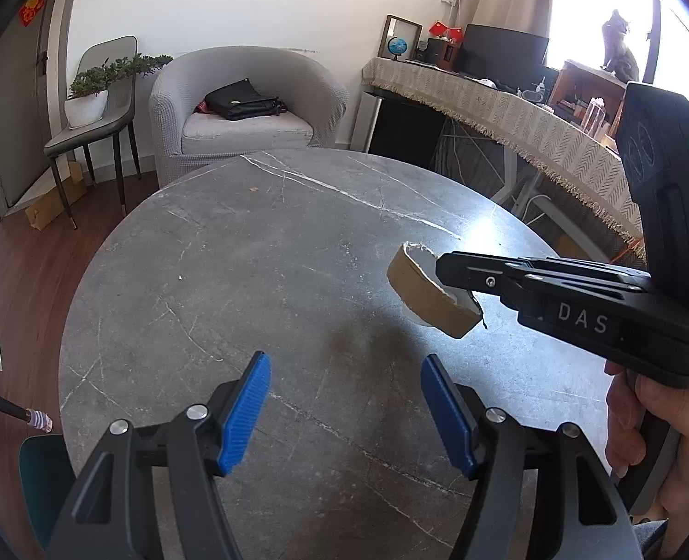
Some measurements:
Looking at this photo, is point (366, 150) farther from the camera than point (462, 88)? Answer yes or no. Yes.
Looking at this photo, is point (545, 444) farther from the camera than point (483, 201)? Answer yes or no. No.
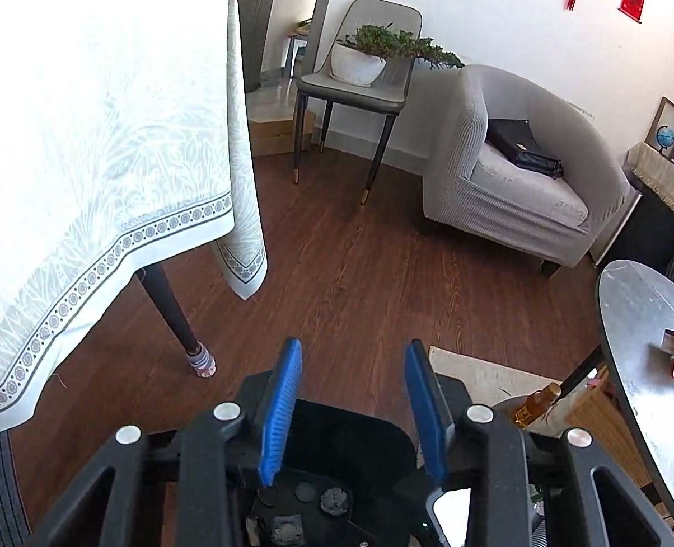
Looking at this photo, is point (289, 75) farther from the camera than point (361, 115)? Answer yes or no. Yes.
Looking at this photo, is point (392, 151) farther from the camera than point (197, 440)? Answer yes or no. Yes.
